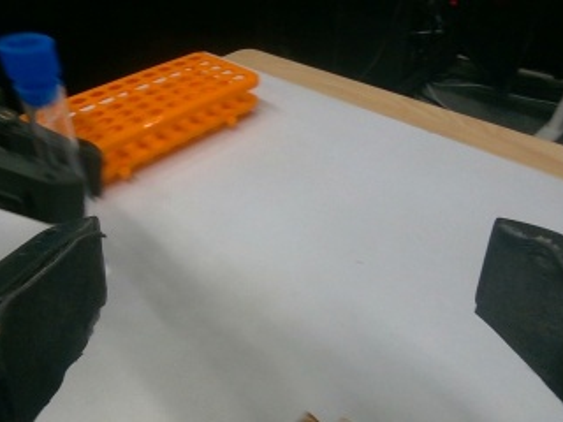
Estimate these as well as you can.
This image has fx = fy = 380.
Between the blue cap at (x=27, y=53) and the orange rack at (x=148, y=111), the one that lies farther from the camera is the orange rack.
